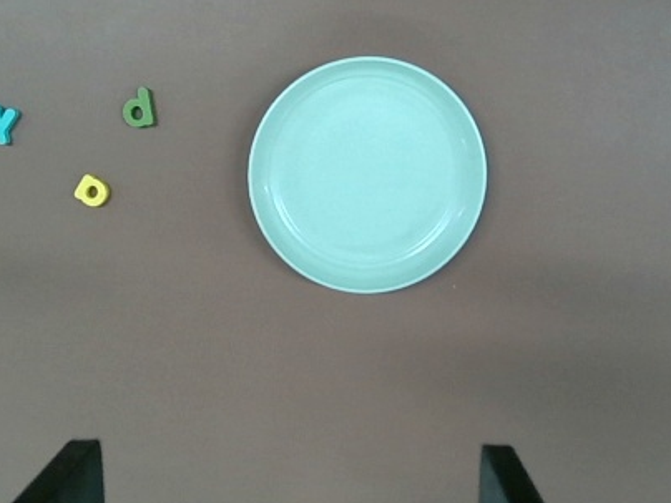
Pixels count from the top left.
> How much distance separates the camera from the green plate @ (366, 173)? Roughly is fine.
roughly 0.55 meters
> What distance separates point (391, 414) from the camera? Roughly is fine.
roughly 0.61 meters
> Depth estimate for point (337, 218), please. Roughly is fine.
roughly 0.56 meters
> how far away is point (127, 143) from the green plate @ (366, 173)
Roughly is fine.
roughly 0.21 meters
> Tell me the distance from the camera to point (379, 244). Roughly is fine.
roughly 0.57 meters
